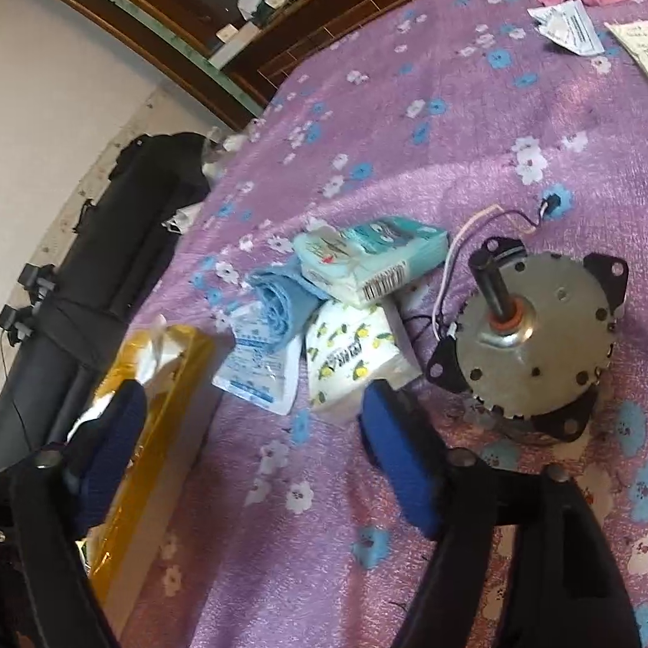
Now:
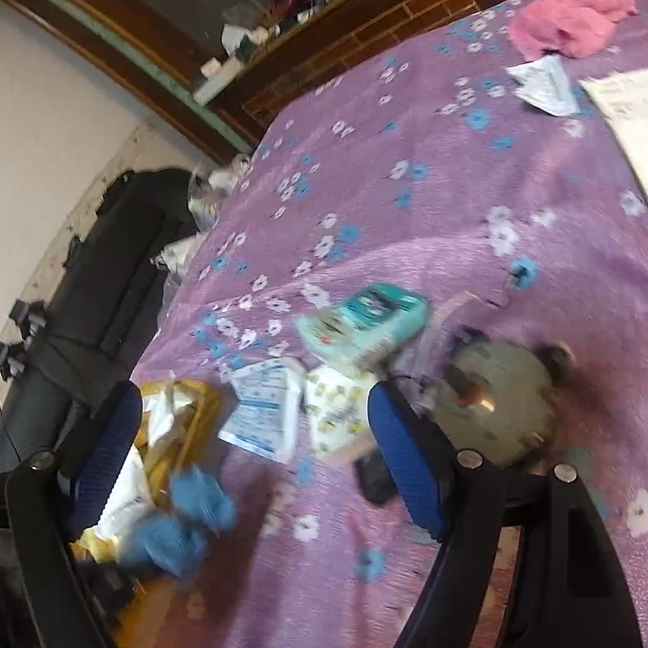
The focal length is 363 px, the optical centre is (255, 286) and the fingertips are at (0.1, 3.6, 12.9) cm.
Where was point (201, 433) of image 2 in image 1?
[189, 382]
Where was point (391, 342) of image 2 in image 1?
[406, 270]
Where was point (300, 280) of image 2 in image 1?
[305, 214]
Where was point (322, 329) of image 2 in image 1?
[325, 249]
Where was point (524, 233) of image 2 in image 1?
[555, 158]
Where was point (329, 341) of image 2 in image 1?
[334, 261]
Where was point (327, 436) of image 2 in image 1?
[328, 383]
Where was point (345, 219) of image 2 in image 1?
[357, 158]
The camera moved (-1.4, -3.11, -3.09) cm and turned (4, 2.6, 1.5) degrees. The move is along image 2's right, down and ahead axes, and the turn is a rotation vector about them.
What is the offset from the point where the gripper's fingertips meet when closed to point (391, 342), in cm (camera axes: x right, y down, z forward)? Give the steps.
Same point in image 1: (406, 270)
Lens distortion: too large to triangulate
Depth ~ 20.8 cm
Right of the camera ~ 8.3 cm
Down from the camera ~ 3.4 cm
Offset = (right, down, depth) - fingertips = (8.3, 3.4, 20.8) - (0.1, 3.6, 12.9) = (8.2, -0.2, 7.9) cm
Between the fingers? no
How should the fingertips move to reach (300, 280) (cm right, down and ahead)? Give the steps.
Same point in image 1: (305, 214)
Lens distortion: small
Without the rotation = (305, 214) rotated by (-4, -2.6, -1.5) degrees = (286, 239)
Parallax in y = 239 - 280 = -41 px
Pixels from centre = 239 - 286 = -47 px
Depth = (focal length * move down - pixels from centre * move ahead) / parallax = (363 * (-3.11) - (-47) * (-3.09)) / (-41) = (-1128.93 - 145.23) / (-41) = -1274.16 / (-41) = 31.1 cm
Right of the camera = (x - centre x) * depth / focal length = (300 - 255) * 31.1 / 363 = 3.9 cm
Down from the camera = (y - centre y) * depth / focal length = (280 - 286) * 31.1 / 363 = -0.5 cm
Offset = (right, down, depth) - fingertips = (3.9, -0.5, 31.1) - (0.1, 3.6, 12.9) = (3.8, -4.1, 18.2) cm
Between the fingers? no
